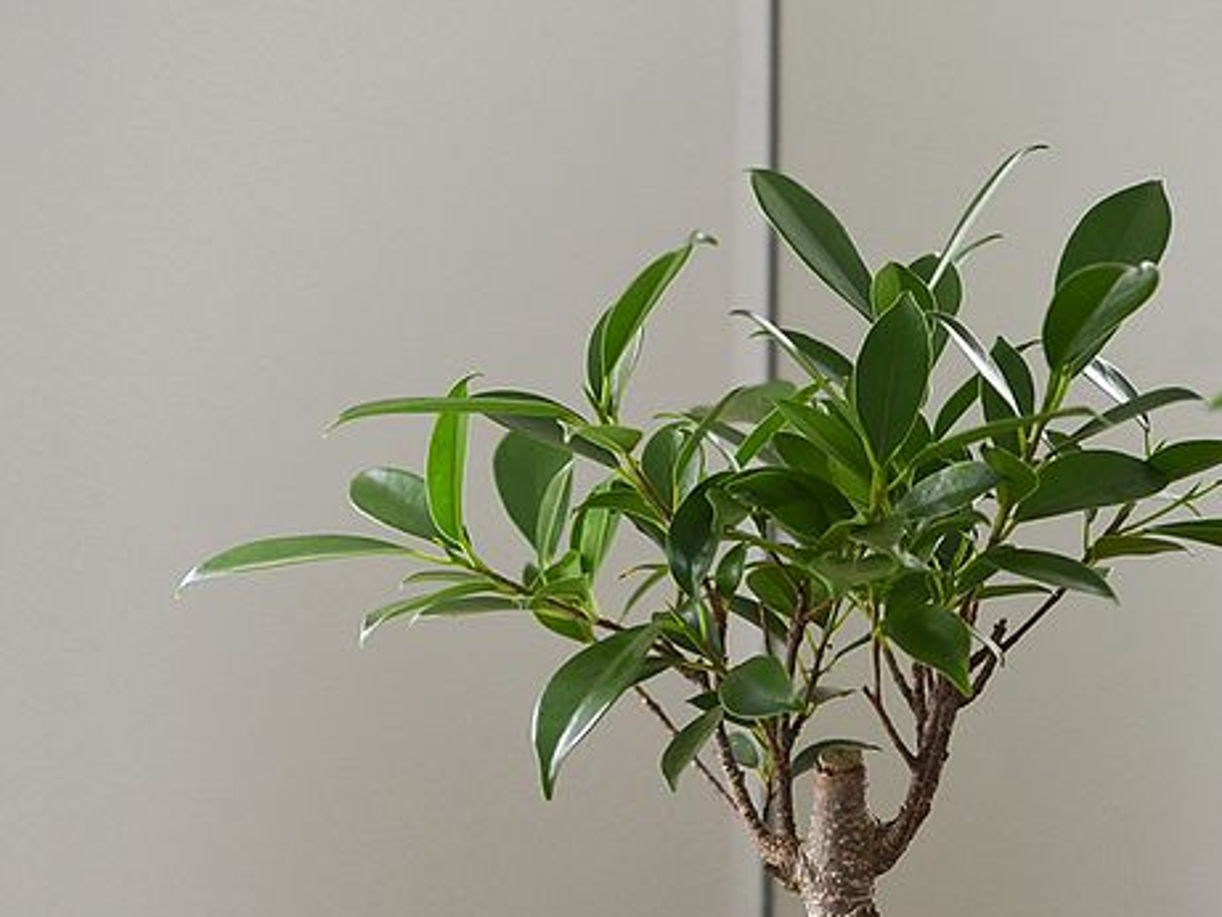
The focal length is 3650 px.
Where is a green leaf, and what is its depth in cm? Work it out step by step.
Location: (470, 406)
Edge pixels: (335, 420), (568, 406)
Size in pixels = sqrt((568 - 335)^2 + (420 - 406)^2) = 233 px
True size ≈ 6.1 cm
Depth = focal length * true size / size in pixels = 3650 * 6.1 / 233 = 95.6 cm
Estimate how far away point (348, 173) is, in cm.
117.0
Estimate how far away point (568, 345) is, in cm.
120.9
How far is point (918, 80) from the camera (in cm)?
120.3
